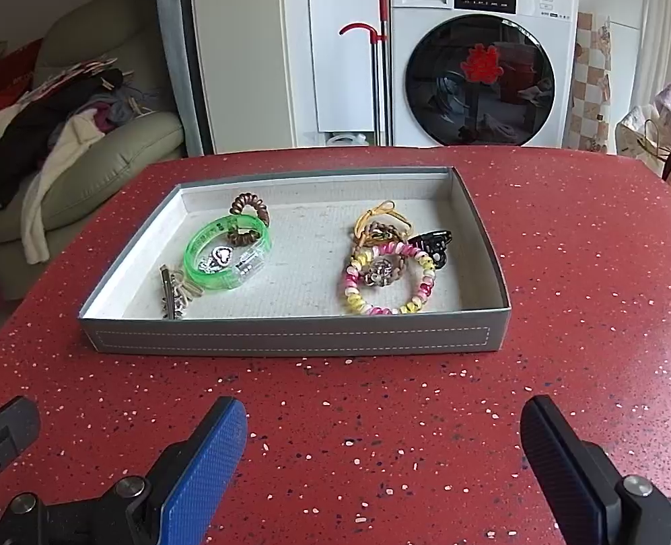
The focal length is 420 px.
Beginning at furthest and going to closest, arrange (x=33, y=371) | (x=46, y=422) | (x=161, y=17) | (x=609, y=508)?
(x=161, y=17) → (x=33, y=371) → (x=46, y=422) → (x=609, y=508)

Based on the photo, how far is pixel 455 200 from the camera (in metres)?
0.377

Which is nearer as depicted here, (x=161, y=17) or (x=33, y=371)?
(x=33, y=371)

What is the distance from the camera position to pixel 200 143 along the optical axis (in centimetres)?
119.4

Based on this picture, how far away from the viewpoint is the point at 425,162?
0.490 metres

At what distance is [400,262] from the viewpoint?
1.008 ft

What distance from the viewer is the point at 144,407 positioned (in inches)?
9.22

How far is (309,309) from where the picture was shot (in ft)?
0.942

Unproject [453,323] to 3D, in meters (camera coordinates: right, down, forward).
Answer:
(0.067, 0.029, 0.228)

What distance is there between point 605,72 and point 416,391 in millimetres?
1445

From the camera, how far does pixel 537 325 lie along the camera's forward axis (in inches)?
10.10

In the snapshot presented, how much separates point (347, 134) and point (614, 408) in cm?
136.6

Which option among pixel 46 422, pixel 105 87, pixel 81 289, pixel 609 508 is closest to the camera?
pixel 609 508

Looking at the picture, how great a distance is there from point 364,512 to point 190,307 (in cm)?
19.9

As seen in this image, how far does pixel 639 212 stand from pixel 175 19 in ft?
3.905

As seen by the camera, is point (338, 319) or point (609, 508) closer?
point (609, 508)

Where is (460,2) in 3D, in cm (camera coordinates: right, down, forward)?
(35.5, -83.6, 103.0)

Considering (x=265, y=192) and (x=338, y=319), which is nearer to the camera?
(x=338, y=319)

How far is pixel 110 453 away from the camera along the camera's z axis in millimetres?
206

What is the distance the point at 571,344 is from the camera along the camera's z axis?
23.9 cm

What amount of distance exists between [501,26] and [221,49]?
0.835 metres

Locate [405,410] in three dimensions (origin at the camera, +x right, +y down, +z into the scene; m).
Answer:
(0.038, 0.076, 0.218)

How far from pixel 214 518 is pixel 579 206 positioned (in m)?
0.430
